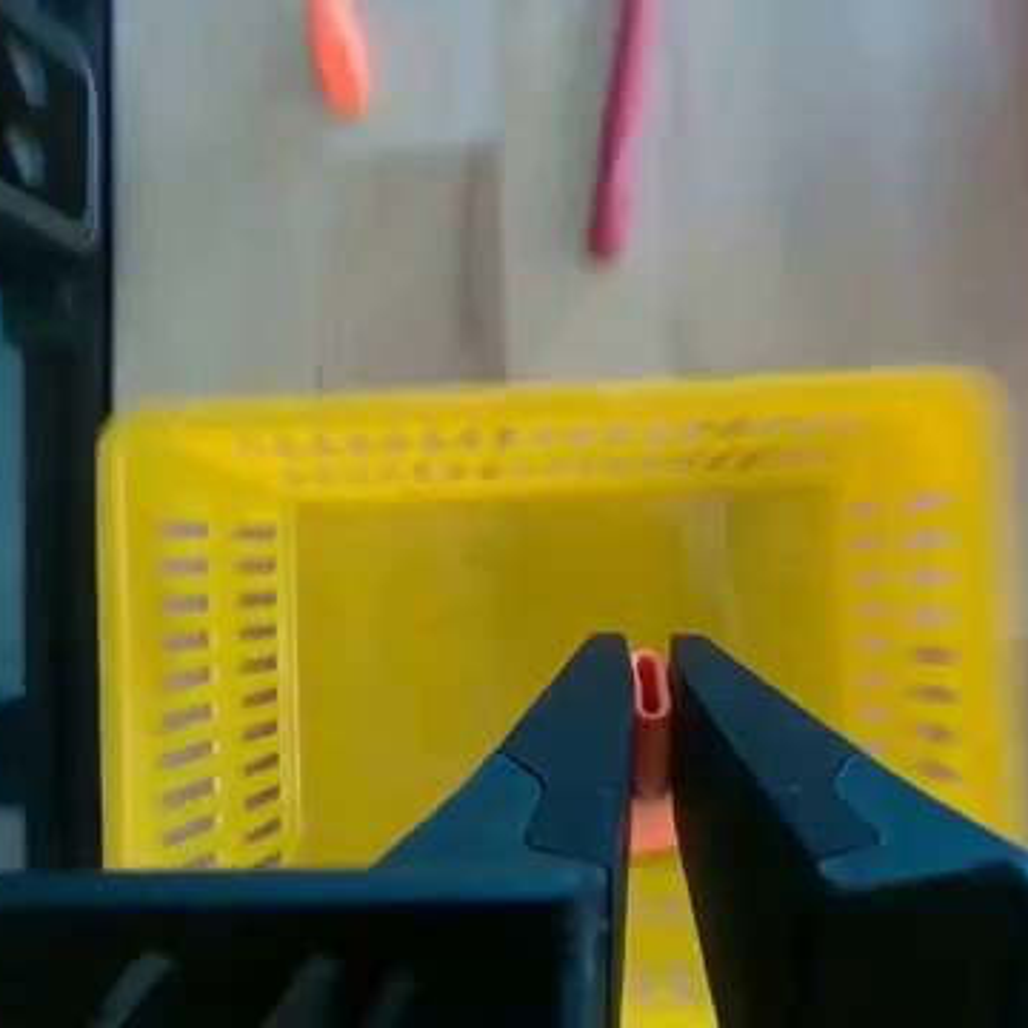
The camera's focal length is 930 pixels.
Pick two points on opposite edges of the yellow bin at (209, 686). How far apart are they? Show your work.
Actual span ≈ 15.3 cm
Edge pixels: (105, 642), (1006, 600)
Apparent span = √((1006 - 105)² + (642 - 600)²) = 902 px
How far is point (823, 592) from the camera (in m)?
0.205
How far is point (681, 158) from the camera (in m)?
0.214
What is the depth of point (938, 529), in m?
0.169
